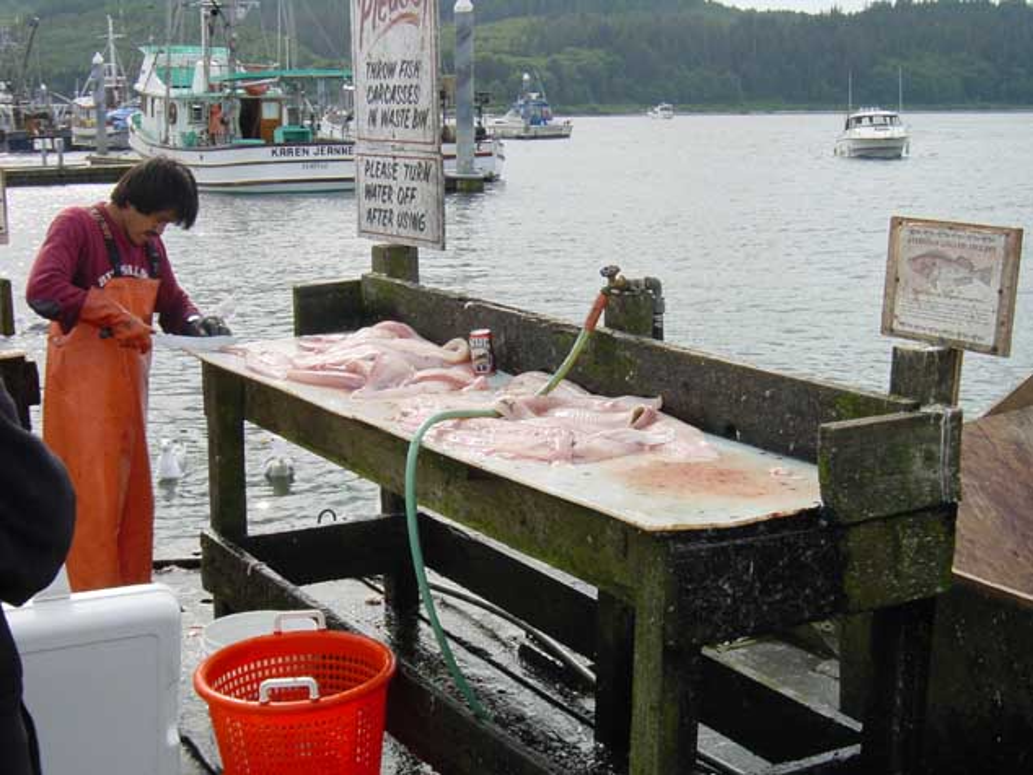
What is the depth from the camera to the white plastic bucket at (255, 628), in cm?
454.3
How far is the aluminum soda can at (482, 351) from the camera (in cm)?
512.9
